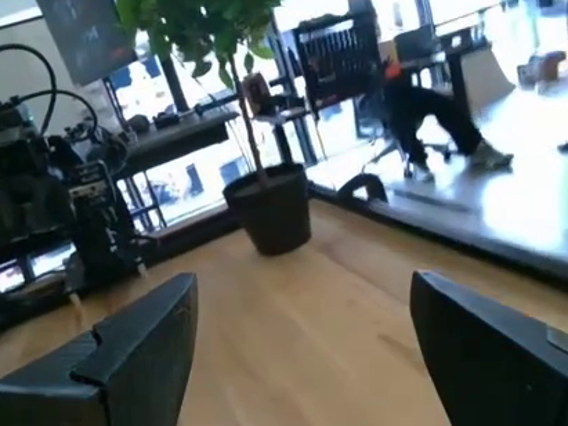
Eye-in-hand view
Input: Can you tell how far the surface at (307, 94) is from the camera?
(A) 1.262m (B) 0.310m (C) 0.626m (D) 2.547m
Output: (D) 2.547m
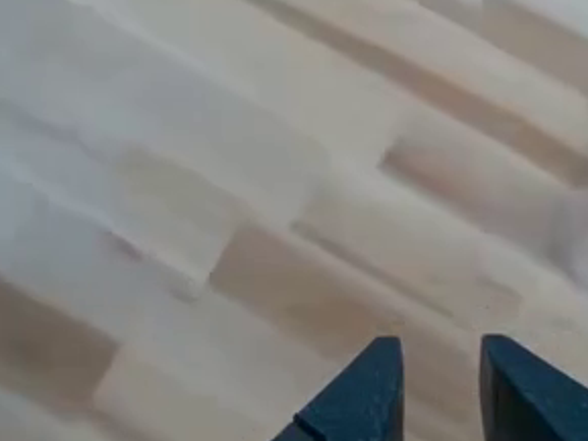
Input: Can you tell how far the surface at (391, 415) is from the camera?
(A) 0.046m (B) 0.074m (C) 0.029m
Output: (B) 0.074m
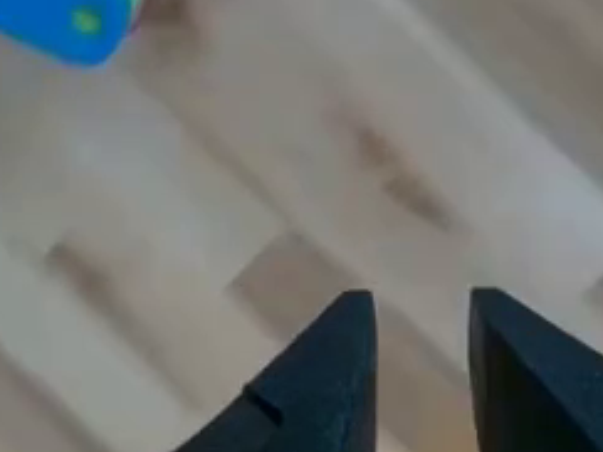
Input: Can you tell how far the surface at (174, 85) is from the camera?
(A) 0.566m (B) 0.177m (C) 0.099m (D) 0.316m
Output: (D) 0.316m
